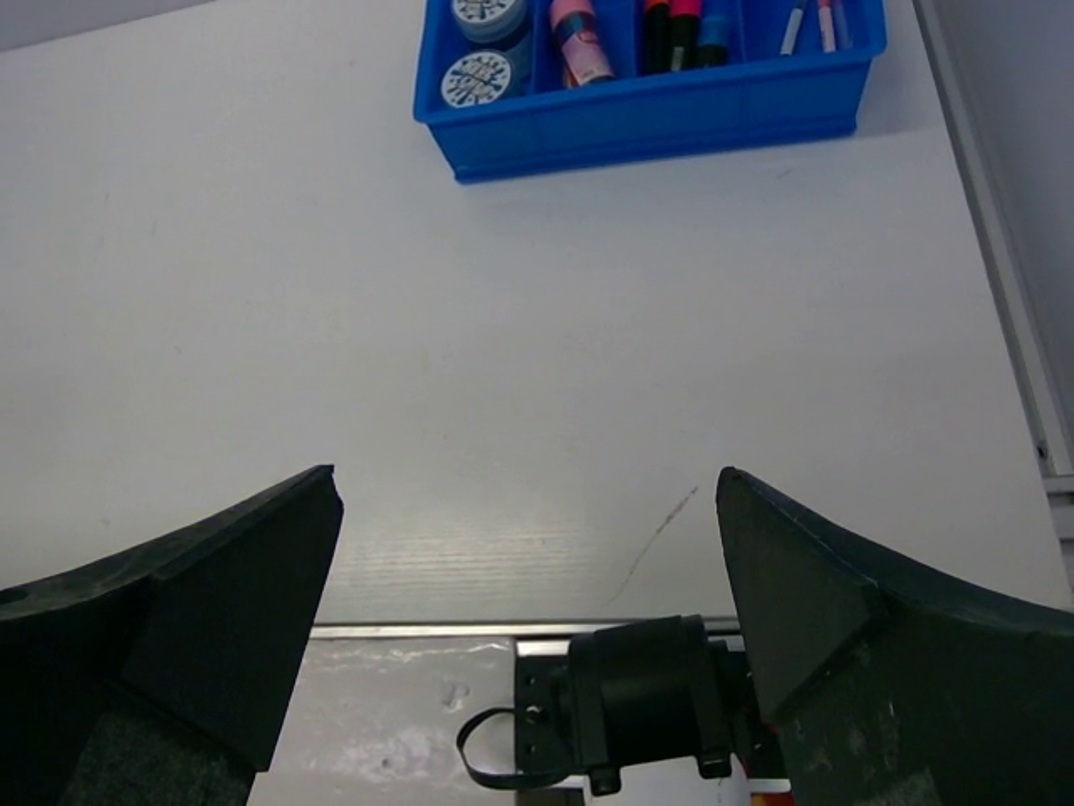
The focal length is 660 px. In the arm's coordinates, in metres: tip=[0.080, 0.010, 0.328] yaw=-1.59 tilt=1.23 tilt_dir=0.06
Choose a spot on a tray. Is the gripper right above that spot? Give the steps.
Tray: pixel (655, 125)
Where the gripper would land: (660, 587)
Offset right in the picture ≈ 0.019 m
Offset up in the picture ≈ 0.346 m
Picture right, in the arm's axes = (cos(yaw), sin(yaw)) = (cos(-1.59), sin(-1.59)) = (-0.019, -1.000)
Picture up, in the arm's axes = (-sin(yaw), cos(yaw)) = (1.000, -0.019)
Move = offset right · picture right + offset up · picture up = 0.019 · (-0.019, -1.000) + 0.346 · (1.000, -0.019) = (0.346, -0.026) m
New position = tip + move = (0.080, 0.010) + (0.346, -0.026) = (0.426, -0.016) m
Distance to move = √(0.346² + (-0.026)²) = 0.347 m
Lined up (within 0.02 m)? 0.347 ≥ 0.02, so no
